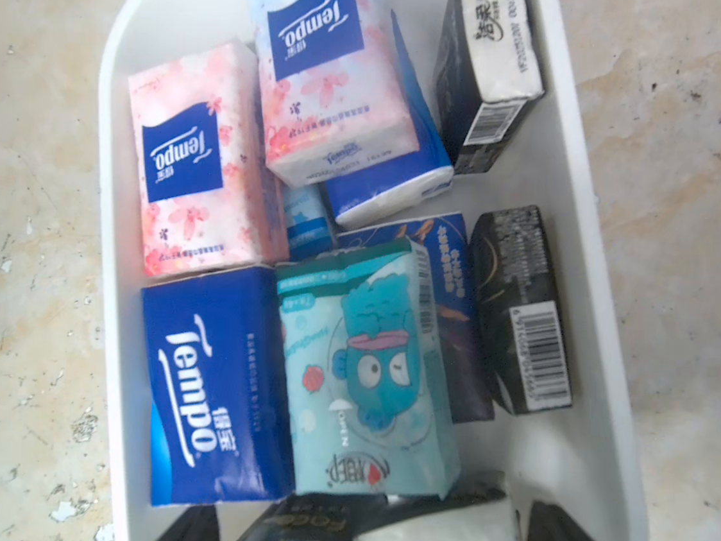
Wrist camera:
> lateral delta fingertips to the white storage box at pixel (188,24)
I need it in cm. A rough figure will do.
7 cm left
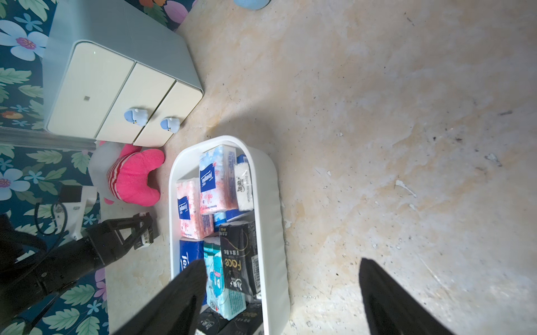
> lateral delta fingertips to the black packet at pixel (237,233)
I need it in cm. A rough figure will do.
4 cm left
